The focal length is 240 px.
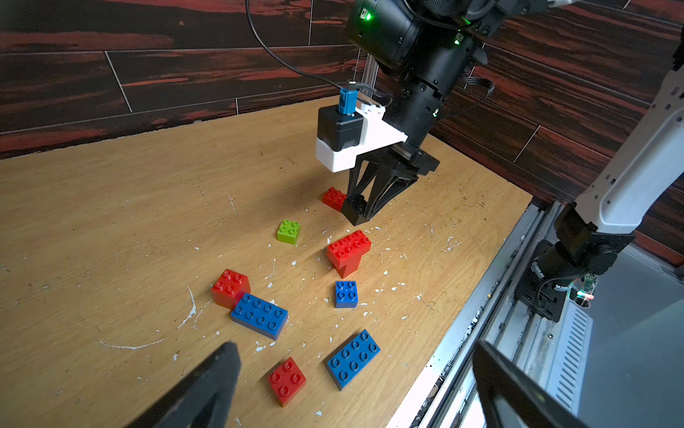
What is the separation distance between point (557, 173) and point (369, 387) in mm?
713

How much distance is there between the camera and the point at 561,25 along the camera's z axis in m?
0.545

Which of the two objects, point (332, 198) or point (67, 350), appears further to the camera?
point (332, 198)

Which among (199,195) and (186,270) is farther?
(199,195)

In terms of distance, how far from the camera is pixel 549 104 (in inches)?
23.96

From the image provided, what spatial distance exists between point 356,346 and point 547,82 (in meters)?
0.734

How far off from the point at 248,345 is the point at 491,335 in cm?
35.3

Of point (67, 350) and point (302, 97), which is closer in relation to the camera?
point (67, 350)

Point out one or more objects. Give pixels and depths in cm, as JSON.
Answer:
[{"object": "small red brick", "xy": [287, 380], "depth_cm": 26.6}, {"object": "lime green brick", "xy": [289, 230], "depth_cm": 39.9}, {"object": "black lego brick", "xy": [355, 211], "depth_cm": 30.8}]

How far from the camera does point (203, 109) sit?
59.7cm

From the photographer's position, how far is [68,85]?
1.381 ft

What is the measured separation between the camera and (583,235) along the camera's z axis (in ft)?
1.164

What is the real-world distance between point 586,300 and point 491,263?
157 mm

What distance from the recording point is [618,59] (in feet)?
1.653

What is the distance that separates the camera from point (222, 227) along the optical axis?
0.404 meters

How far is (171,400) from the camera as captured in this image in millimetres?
65

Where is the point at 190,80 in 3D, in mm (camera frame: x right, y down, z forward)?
(-361, -289, 543)

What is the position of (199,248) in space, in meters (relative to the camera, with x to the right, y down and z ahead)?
(-0.233, 0.048, 0.370)
